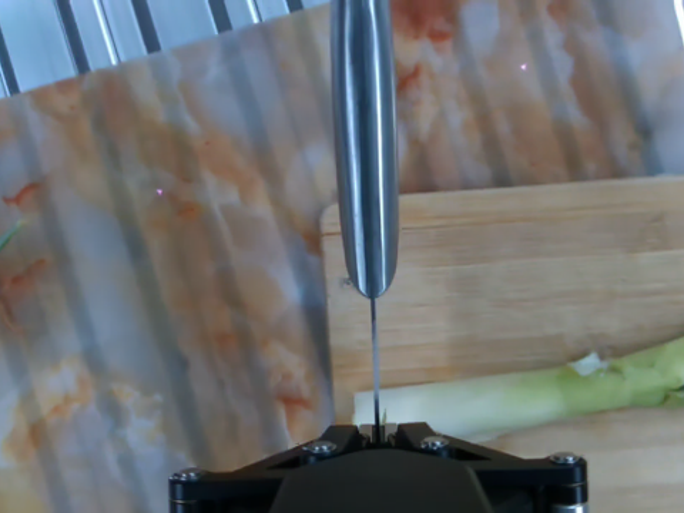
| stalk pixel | (607, 378) |
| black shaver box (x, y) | No black shaver box in view. |
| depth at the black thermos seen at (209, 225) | No black thermos in this image. |
